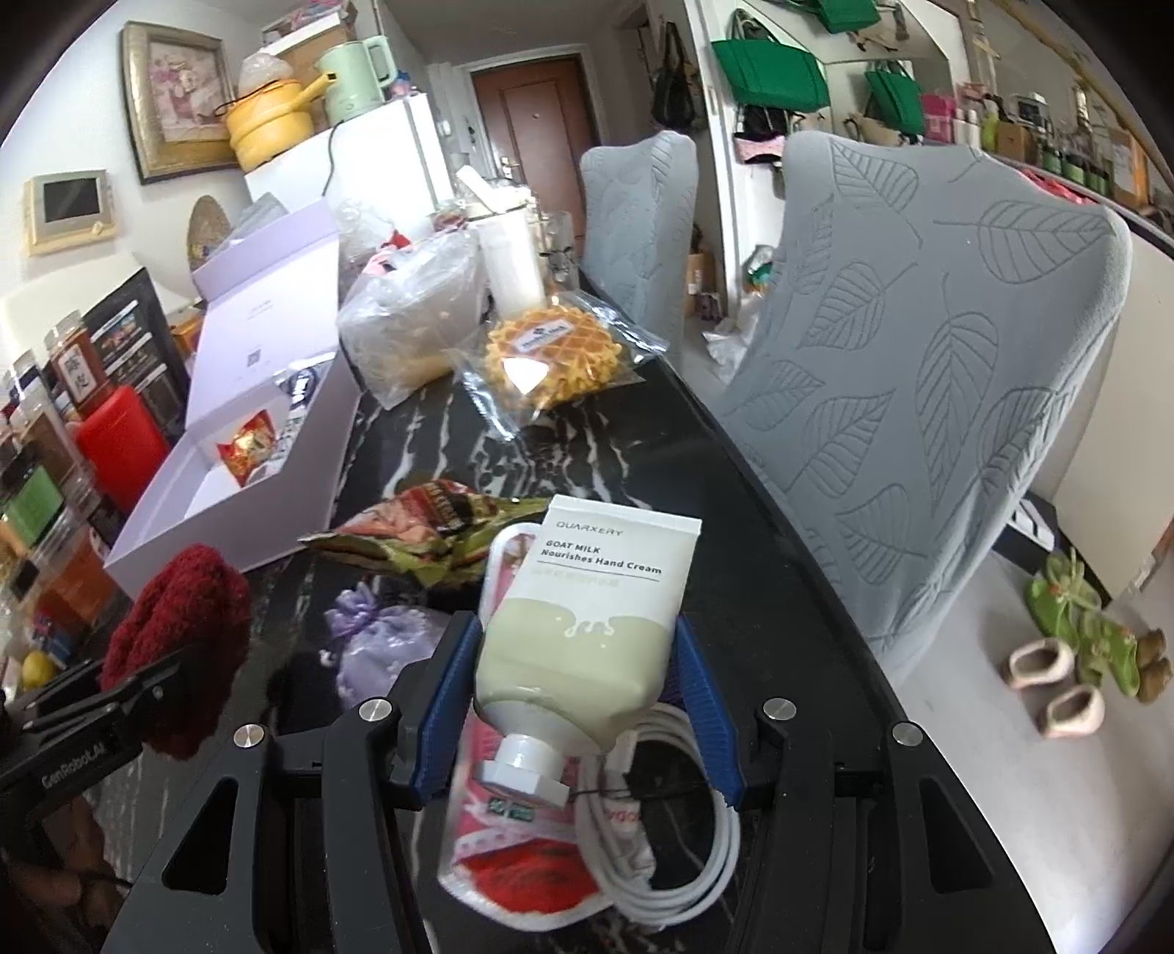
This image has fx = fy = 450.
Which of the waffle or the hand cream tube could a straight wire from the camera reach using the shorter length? the hand cream tube
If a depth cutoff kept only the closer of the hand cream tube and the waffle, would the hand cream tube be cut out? no
